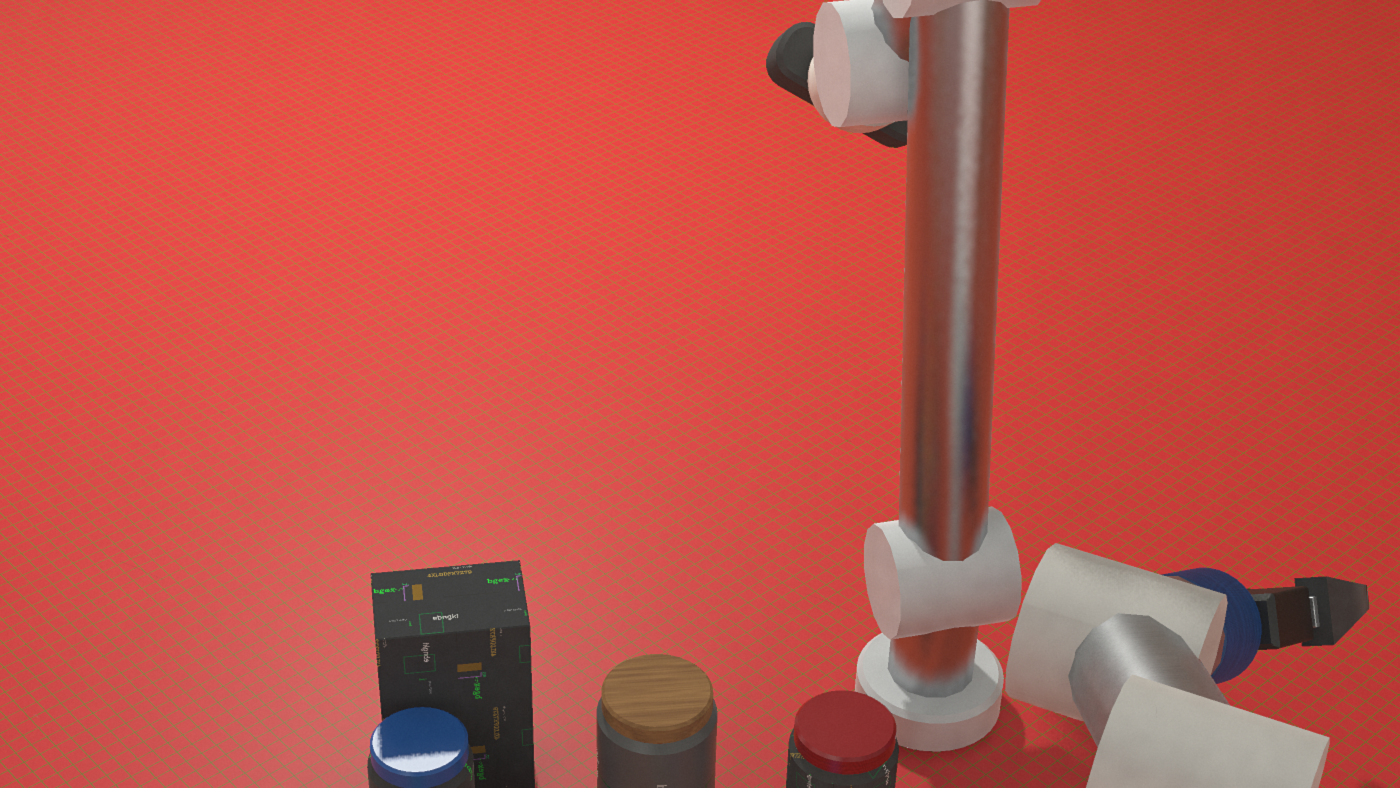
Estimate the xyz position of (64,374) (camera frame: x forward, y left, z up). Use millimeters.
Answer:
(1933, 555, 17)

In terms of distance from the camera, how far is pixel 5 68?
7.872 feet

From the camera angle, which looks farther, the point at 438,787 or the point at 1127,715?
the point at 438,787

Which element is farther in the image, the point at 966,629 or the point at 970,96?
the point at 966,629

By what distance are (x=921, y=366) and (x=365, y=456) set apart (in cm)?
58.4

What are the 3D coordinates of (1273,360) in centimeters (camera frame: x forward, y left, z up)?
(199.4, -51.7, 3.0)

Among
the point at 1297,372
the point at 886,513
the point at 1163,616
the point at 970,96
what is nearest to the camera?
the point at 1163,616

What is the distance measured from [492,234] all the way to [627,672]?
78.4cm

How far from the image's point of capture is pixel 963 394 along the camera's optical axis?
4.765 ft

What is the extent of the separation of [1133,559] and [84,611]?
2.679 ft

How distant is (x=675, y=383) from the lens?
194.3cm

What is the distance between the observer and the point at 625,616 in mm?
1689

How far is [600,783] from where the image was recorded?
1465mm

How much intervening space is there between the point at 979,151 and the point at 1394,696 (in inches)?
22.30

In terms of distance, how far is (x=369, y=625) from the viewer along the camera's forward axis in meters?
1.674

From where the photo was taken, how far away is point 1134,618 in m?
1.258

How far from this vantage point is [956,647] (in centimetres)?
154.8
